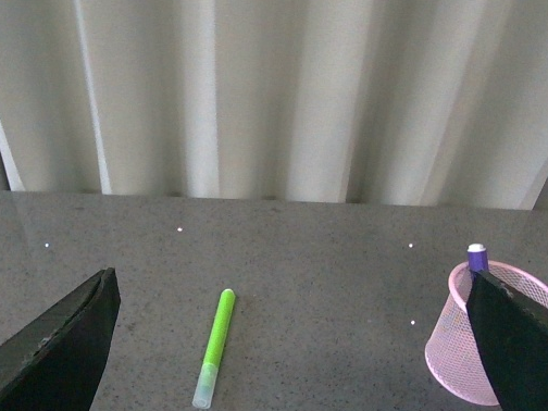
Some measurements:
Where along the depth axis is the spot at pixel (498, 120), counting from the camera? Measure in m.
around 0.63 m

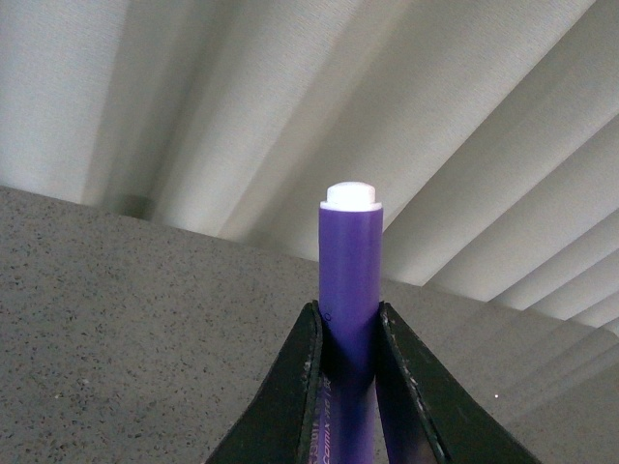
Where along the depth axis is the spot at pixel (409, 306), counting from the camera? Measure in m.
around 0.51 m

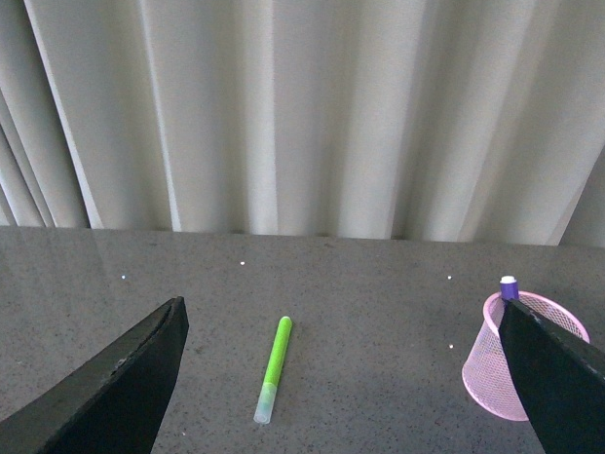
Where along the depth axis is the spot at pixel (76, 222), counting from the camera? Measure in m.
around 0.65 m

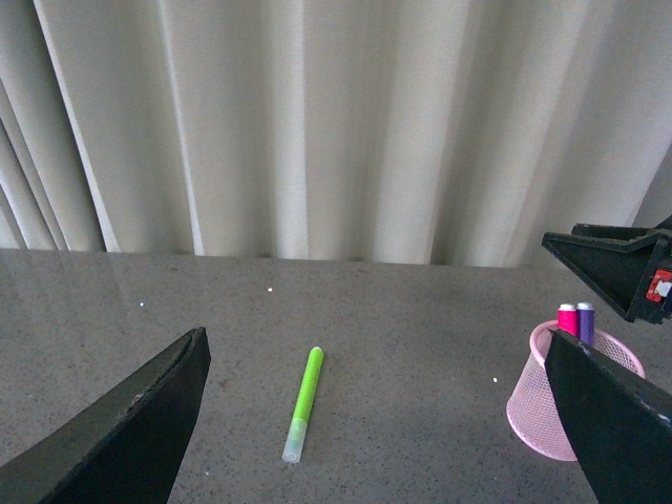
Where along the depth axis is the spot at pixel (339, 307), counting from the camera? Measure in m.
around 0.56 m

